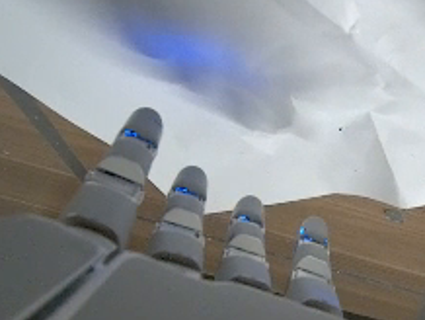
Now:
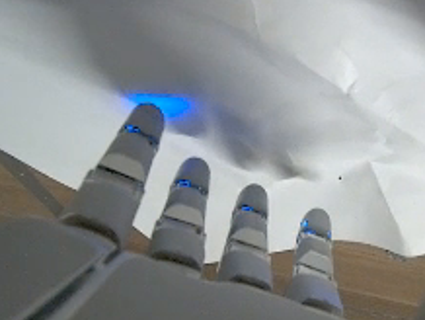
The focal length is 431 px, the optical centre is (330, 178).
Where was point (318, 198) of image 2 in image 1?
[319, 149]
